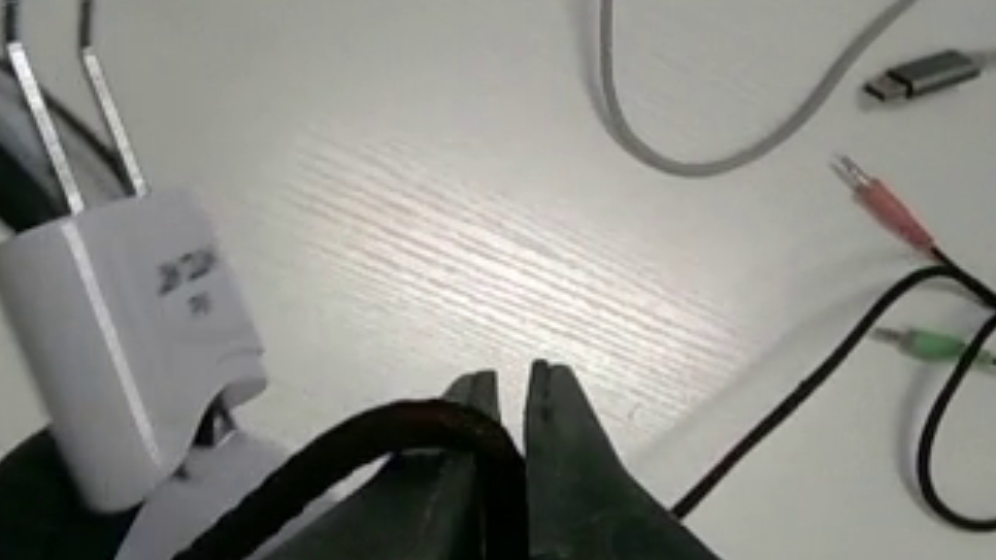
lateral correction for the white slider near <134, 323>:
left
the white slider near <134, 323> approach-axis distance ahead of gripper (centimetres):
1.0
